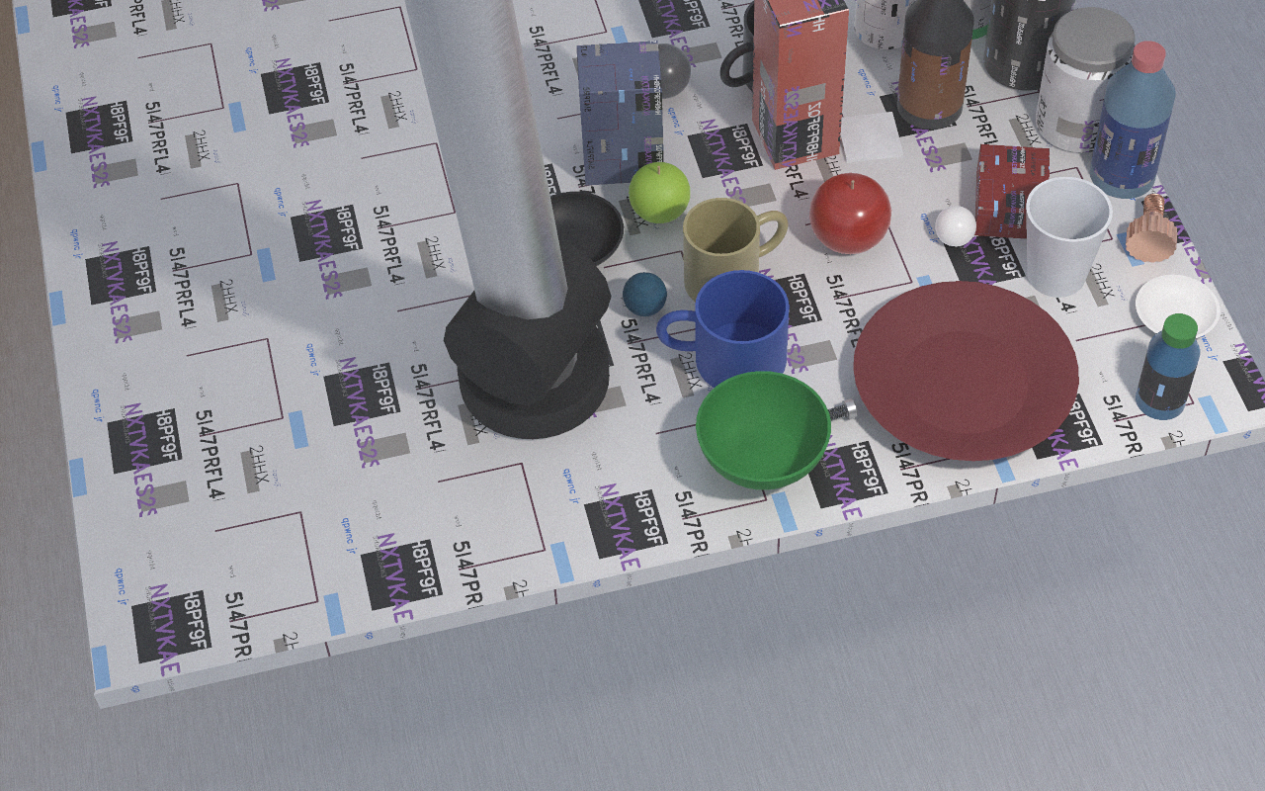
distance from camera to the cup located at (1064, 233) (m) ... 2.2
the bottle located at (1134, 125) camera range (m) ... 2.1
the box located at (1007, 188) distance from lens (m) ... 2.2
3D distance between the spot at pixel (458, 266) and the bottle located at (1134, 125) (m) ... 0.7
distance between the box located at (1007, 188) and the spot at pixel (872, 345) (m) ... 0.2
